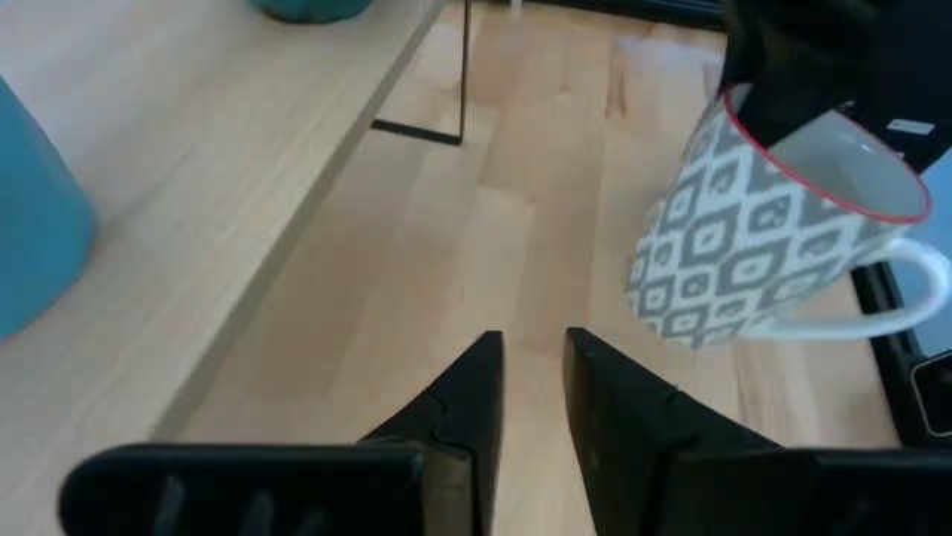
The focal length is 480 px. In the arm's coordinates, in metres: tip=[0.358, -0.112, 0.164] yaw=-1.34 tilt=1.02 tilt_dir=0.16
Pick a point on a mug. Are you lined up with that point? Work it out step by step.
Mug: at (778, 216)
Spot straight below the gripper: (465, 517)
Gap right in the picture ≈ 0.099 m
Gap up in the picture ≈ 0.069 m
Picture right, in the arm's axes = (cos(yaw), sin(yaw)) = (cos(-1.34), sin(-1.34)) = (0.229, -0.973)
Picture up, in the arm's axes = (-sin(yaw), cos(yaw)) = (0.973, 0.229)
Move = gap right * picture right + gap up * picture up = 0.099 * (0.229, -0.973) + 0.069 * (0.973, 0.229) = (0.090, -0.081) m
New position = tip + move = (0.358, -0.112) + (0.090, -0.081) = (0.448, -0.193) m
Length of the move = sqrt(0.090^2 + (-0.081)^2) = 0.121 m
Lined up (within 0.02 m)? 0.121 >= 0.02, so no
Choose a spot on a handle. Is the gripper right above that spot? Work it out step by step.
Handle: at (878, 325)
Spot straight below the gripper: (465, 517)
Gap right in the picture ≈ 0.155 m
Gap up in the picture ≈ 0.049 m
Picture right, in the arm's axes = (cos(yaw), sin(yaw)) = (cos(-1.34), sin(-1.34)) = (0.229, -0.973)
Picture up, in the arm's axes = (-sin(yaw), cos(yaw)) = (0.973, 0.229)
Move = gap right * picture right + gap up * picture up = 0.155 * (0.229, -0.973) + 0.049 * (0.973, 0.229) = (0.083, -0.140) m
New position = tip + move = (0.358, -0.112) + (0.083, -0.140) = (0.441, -0.252) m
Length of the move = sqrt(0.083^2 + (-0.140)^2) = 0.163 m
Lined up (within 0.02 m)? 0.163 >= 0.02, so no
